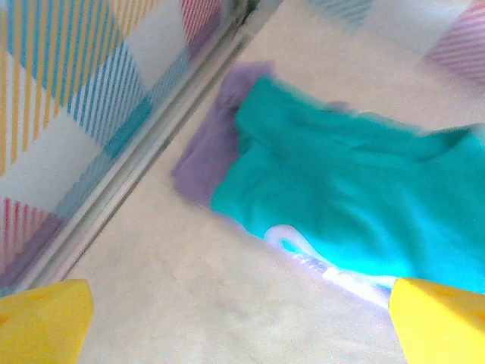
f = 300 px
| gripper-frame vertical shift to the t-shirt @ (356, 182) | Down 3 centimetres. |
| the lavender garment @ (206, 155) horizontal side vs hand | Left. |
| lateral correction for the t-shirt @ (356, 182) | Right. |
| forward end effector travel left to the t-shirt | 14 centimetres. |
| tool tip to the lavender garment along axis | 20 centimetres. |
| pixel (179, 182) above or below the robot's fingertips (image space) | Above. |
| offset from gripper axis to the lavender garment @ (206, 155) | Left 3 centimetres, down 3 centimetres. |
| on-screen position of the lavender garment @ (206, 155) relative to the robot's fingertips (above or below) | Above. |
